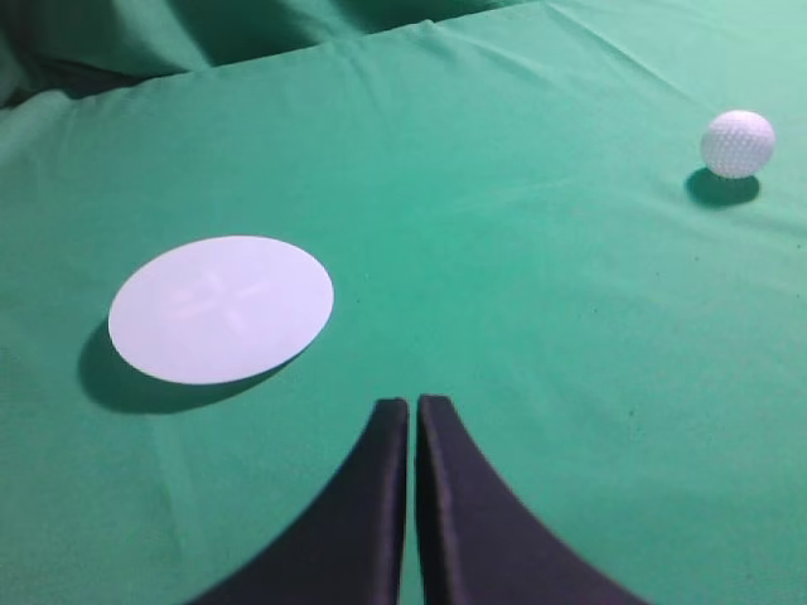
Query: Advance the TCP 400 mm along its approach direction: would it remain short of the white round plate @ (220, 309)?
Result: Nope
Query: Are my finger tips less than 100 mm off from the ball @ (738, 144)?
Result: Nope
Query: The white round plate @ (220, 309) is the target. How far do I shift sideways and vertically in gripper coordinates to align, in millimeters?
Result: Left 105 mm, down 64 mm
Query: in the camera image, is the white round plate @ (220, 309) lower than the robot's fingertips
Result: Nope
